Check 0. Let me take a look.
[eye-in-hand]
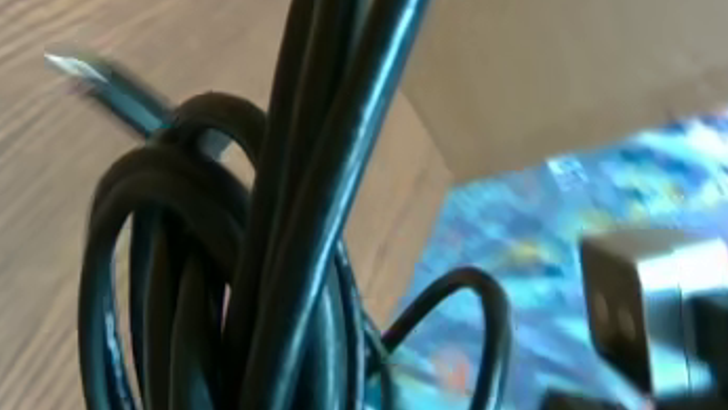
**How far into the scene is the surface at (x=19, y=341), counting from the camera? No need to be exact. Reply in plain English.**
About 36 centimetres.

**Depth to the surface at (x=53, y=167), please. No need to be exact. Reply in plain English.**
Approximately 41 centimetres.

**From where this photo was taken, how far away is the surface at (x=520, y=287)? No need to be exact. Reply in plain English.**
It's roughly 95 centimetres from the lens.

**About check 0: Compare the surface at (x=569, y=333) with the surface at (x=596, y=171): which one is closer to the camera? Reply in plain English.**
Looks like the surface at (x=596, y=171).

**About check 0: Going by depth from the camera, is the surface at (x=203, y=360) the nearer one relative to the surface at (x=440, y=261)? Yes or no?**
yes

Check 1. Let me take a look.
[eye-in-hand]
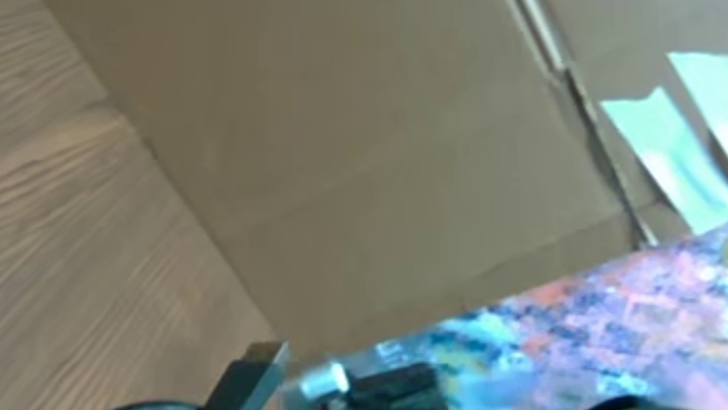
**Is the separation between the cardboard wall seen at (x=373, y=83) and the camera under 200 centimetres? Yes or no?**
yes

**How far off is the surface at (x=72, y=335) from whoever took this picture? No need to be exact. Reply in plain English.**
The camera is 56 centimetres from the surface at (x=72, y=335).

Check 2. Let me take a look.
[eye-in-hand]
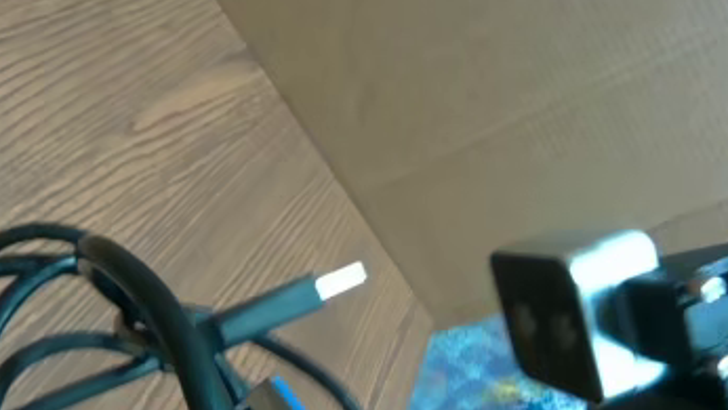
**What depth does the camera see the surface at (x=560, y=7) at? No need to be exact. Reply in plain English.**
It's about 70 centimetres away.

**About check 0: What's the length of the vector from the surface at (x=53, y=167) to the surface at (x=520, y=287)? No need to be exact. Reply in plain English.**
Roughly 68 centimetres in a straight line.

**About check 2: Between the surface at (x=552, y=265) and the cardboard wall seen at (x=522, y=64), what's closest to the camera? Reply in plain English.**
The nearer one is the surface at (x=552, y=265).

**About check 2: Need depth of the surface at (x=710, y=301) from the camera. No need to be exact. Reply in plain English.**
It's roughly 17 centimetres from the lens.

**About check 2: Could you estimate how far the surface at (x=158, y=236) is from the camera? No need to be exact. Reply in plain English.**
Looks like 56 centimetres.

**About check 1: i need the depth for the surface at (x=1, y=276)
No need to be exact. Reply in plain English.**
Maybe 52 centimetres.

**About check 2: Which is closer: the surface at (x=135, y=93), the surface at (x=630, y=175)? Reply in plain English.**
It looks like the surface at (x=135, y=93) is nearer.

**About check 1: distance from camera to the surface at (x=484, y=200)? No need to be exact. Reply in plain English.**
78 centimetres, roughly.

